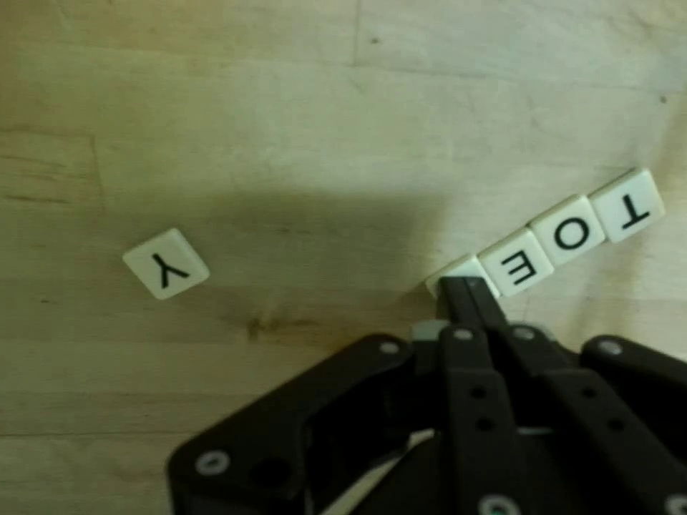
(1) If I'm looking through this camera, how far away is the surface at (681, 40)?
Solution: 0.138 m.
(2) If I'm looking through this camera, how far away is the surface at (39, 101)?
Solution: 0.140 m.
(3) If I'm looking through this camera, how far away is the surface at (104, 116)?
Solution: 0.143 m.
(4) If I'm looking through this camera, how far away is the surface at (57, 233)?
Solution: 0.159 m.
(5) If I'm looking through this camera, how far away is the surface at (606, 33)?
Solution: 0.137 m.
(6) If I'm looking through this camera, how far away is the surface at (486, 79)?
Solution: 0.142 m.
